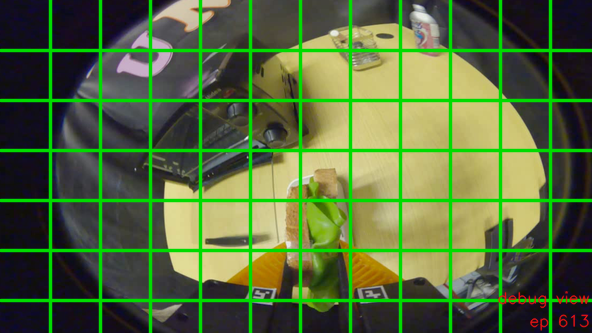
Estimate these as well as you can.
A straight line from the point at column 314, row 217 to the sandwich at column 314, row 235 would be 1.5 cm long.
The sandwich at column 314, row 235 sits 10.9 cm from the camera.
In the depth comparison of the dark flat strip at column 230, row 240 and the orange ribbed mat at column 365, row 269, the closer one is the orange ribbed mat.
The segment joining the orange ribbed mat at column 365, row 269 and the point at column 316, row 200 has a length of 6.7 cm.
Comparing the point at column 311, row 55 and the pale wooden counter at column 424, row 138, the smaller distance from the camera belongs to the pale wooden counter at column 424, row 138.
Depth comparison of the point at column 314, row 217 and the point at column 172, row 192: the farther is the point at column 172, row 192.
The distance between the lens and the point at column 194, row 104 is 18.4 cm.
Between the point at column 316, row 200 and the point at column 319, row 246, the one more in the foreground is the point at column 319, row 246.
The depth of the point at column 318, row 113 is 32.7 cm.
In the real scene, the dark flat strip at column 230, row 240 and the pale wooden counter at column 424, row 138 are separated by 43.3 cm, point to point.
